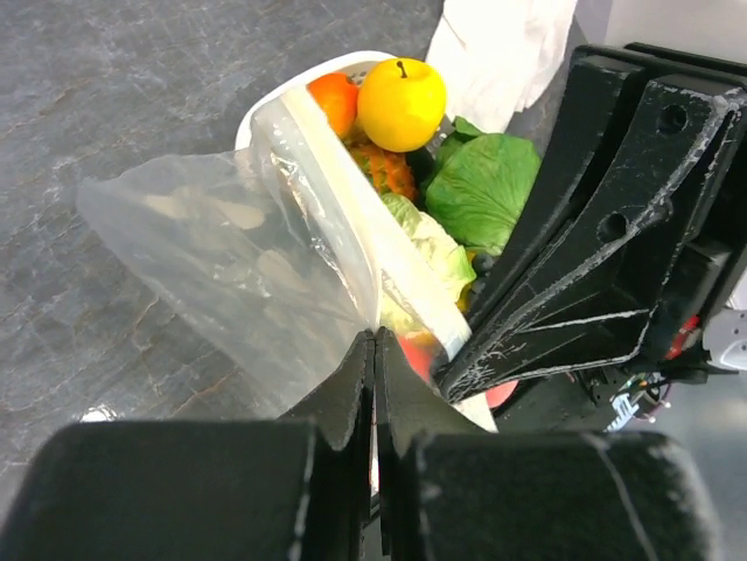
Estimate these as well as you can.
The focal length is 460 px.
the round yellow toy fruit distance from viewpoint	0.374 metres
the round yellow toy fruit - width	0.075 metres
